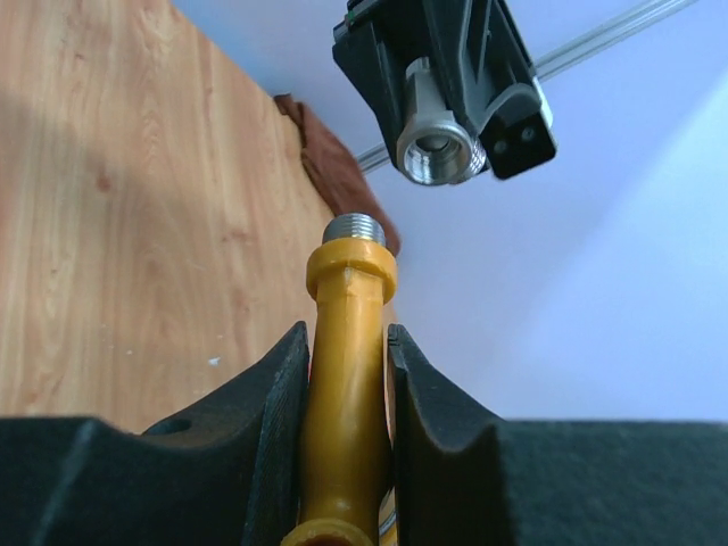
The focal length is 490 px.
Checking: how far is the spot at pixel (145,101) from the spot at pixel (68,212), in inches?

7.3 inches

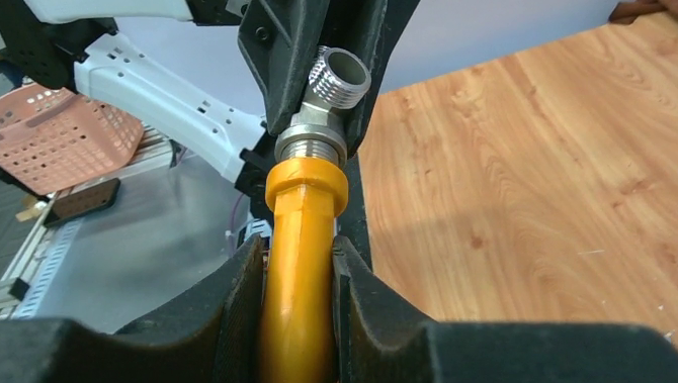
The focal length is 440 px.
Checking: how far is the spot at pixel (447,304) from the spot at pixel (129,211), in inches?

21.7 inches

